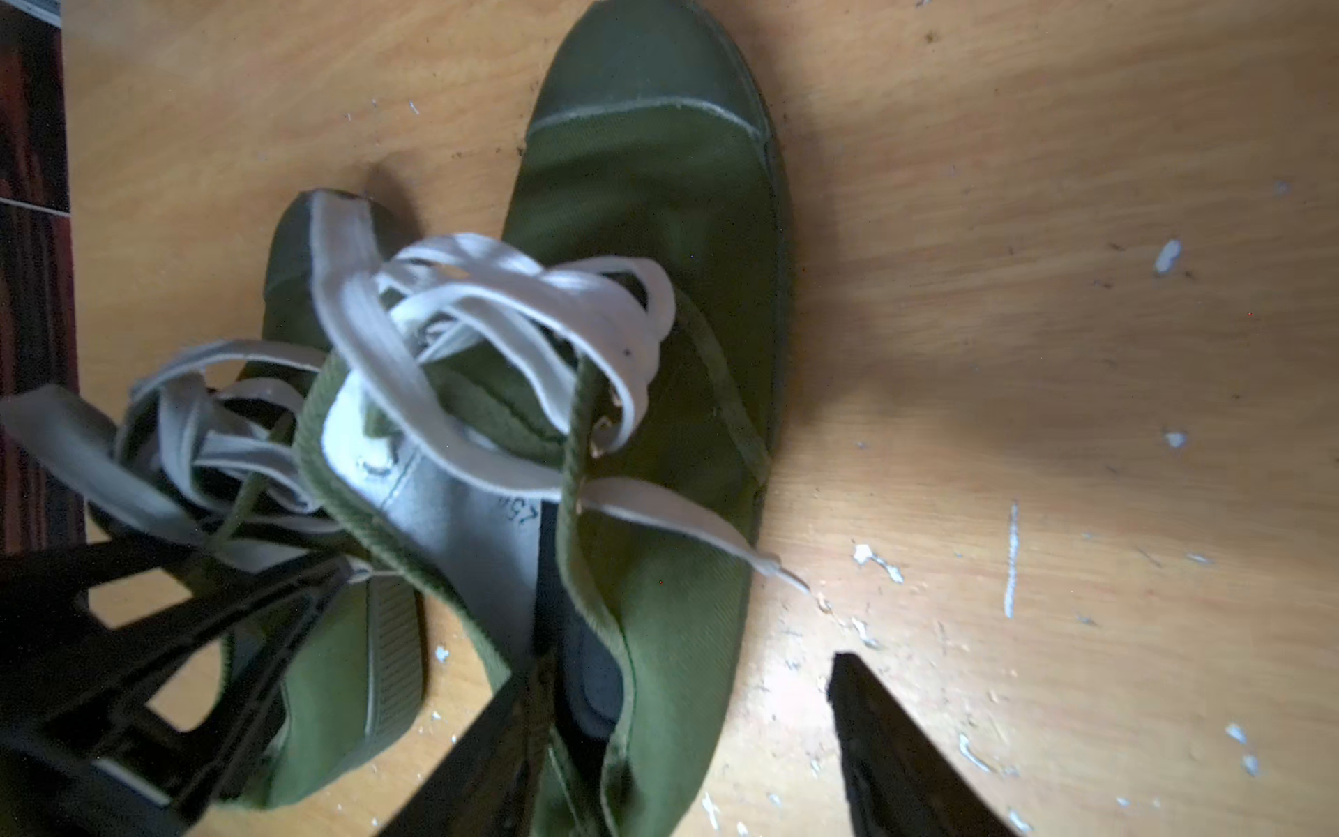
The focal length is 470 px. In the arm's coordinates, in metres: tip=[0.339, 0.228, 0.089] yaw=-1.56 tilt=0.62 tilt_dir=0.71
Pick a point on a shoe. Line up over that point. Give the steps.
Shoe: at (537, 425)
Where the gripper would land: (767, 570)
Gap right in the picture ≈ -0.032 m
Gap up in the picture ≈ 0.048 m
Picture right, in the arm's axes = (cos(yaw), sin(yaw)) = (cos(-1.56), sin(-1.56)) = (0.011, -1.000)
Picture up, in the arm's axes = (-sin(yaw), cos(yaw)) = (1.000, 0.011)
Move = gap right × picture right + gap up × picture up = -0.032 × (0.011, -1.000) + 0.048 × (1.000, 0.011) = (0.048, 0.033) m
Target = tip + move = (0.339, 0.228) + (0.048, 0.033) = (0.387, 0.261) m
Length of the move = √(0.048² + 0.033²) = 0.058 m
Lined up already (within 0.02 m)? 0.058 ≥ 0.02, so no
